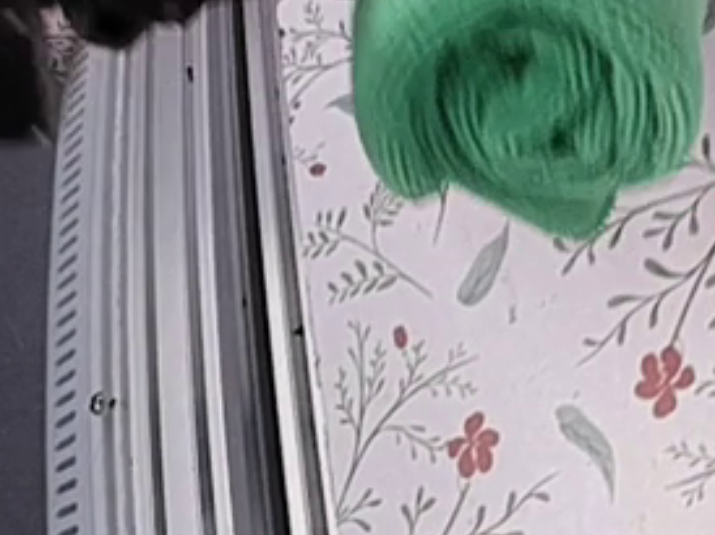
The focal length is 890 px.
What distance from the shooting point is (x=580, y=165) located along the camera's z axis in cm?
14.8

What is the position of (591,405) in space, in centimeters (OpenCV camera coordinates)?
(6.7, 3.9, 24.5)

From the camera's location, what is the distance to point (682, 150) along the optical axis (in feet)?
0.462

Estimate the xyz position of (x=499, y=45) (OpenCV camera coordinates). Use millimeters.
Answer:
(23, -37, 143)

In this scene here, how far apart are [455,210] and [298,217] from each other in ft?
0.245

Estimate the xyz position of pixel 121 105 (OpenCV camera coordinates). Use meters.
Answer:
(-0.127, -0.089, 0.466)

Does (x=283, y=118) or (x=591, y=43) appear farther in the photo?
(x=283, y=118)

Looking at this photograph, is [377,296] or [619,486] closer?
[619,486]

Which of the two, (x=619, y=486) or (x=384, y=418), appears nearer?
(x=619, y=486)

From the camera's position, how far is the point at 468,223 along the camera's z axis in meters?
0.295

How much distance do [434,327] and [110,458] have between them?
171mm

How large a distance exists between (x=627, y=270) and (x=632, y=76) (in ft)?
0.414

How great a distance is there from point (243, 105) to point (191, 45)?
0.232 ft

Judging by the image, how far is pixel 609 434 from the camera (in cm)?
23.8

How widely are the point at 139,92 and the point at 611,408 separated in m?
0.324

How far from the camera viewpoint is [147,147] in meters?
0.442

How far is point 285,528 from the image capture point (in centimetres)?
32.8

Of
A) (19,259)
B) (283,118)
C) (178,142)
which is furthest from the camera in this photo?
(19,259)

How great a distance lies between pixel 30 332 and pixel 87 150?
105mm

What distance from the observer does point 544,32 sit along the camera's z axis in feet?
0.453

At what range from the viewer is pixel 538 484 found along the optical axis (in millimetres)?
247

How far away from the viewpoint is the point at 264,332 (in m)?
0.345

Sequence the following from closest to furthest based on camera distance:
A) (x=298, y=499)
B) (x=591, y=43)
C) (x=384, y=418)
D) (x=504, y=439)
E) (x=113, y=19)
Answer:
1. (x=591, y=43)
2. (x=113, y=19)
3. (x=504, y=439)
4. (x=384, y=418)
5. (x=298, y=499)
